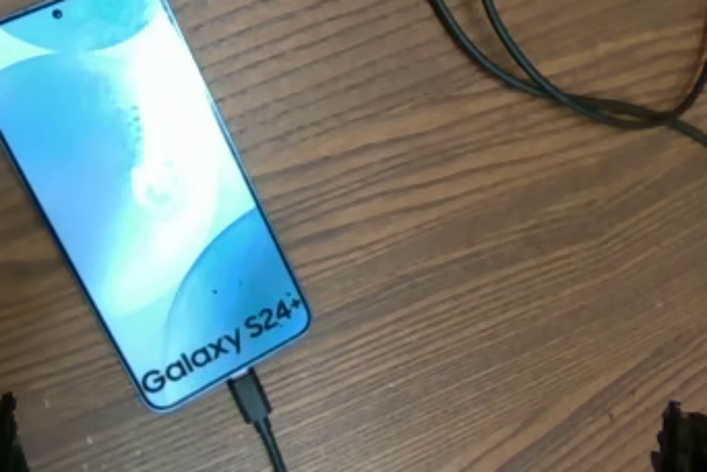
The approach depth from the fingertips to the phone located at (83, 75) is about 7 inches.
Centering the claw on the phone located at (83, 75) means moving it 4 inches left and 0 inches up.
